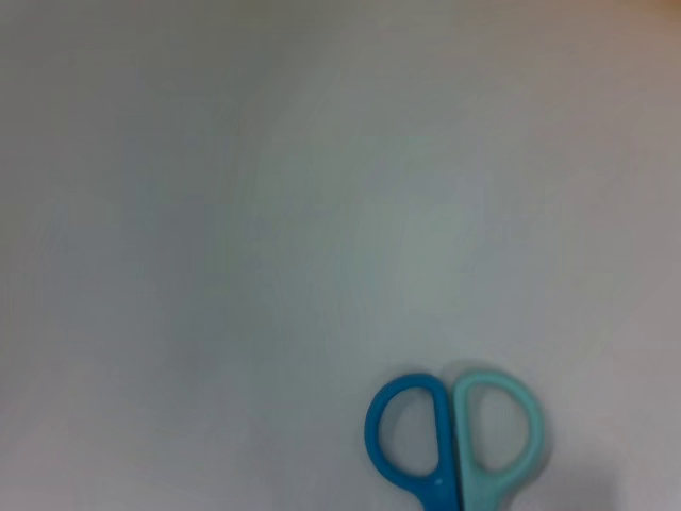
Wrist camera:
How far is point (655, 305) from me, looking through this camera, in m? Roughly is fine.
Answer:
Roughly 0.20m.
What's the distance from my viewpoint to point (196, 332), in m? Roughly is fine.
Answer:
Looks like 0.21m.
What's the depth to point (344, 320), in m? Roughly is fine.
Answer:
0.21m, roughly.
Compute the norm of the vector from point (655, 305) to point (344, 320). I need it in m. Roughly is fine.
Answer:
I get 0.10m.
